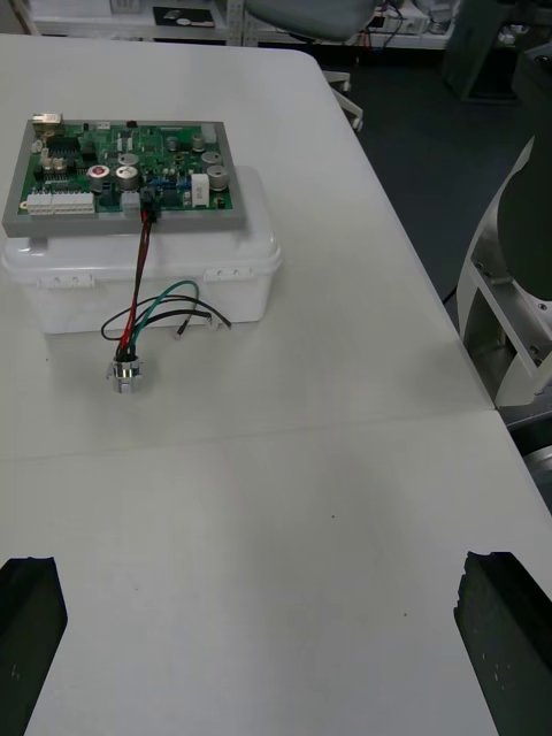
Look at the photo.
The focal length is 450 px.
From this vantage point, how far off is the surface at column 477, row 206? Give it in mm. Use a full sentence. Measured from the camera, the surface at column 477, row 206 is 2061mm away.
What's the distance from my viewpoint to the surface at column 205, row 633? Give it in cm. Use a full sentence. The surface at column 205, row 633 has a depth from the camera of 33.4cm.
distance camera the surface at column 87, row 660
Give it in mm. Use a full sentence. From the lens, the surface at column 87, row 660 is about 315mm away.
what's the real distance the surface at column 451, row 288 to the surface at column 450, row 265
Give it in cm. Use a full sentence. The Euclidean distance from the surface at column 451, row 288 to the surface at column 450, row 265 measures 13.4cm.
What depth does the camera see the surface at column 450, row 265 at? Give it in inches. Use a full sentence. From the viewpoint of this photo, the surface at column 450, row 265 is 70.4in away.
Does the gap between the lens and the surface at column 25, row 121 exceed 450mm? Yep.
